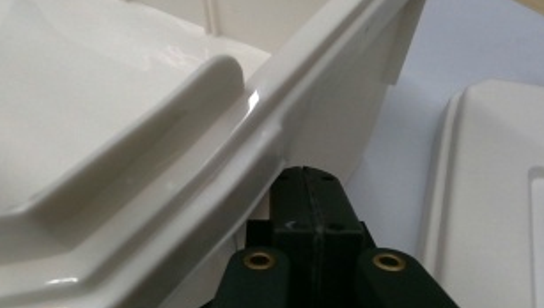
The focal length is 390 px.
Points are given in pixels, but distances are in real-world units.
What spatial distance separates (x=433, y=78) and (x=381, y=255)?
0.215 meters

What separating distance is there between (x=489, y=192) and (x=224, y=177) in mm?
152

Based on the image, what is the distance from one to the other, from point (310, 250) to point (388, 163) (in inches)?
6.13

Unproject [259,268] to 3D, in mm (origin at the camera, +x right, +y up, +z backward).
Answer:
(-2, -20, -68)

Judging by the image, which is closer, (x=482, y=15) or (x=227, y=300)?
(x=227, y=300)

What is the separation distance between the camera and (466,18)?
29.4 cm

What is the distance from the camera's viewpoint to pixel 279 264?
6.9 cm

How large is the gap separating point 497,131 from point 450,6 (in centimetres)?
14.8

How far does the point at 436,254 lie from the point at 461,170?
0.045 meters

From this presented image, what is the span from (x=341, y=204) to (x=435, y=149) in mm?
149

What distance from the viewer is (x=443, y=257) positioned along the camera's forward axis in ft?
0.520

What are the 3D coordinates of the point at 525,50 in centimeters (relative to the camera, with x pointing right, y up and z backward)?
(17.6, 7.2, -27.4)

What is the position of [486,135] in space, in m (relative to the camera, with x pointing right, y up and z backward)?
(0.109, 0.009, -0.198)

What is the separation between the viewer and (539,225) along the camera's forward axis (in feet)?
0.562

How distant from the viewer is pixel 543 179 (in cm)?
18.7

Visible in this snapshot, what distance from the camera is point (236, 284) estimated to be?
6.4cm

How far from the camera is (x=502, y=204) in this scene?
0.570 feet

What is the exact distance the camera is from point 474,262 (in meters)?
0.157

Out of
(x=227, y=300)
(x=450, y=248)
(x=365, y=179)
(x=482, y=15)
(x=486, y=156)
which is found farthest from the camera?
(x=482, y=15)

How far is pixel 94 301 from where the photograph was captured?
0.198 feet

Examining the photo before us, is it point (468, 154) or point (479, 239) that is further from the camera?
point (468, 154)

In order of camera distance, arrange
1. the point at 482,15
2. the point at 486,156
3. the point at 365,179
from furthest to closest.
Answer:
1. the point at 482,15
2. the point at 365,179
3. the point at 486,156

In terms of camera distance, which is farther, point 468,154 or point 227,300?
point 468,154
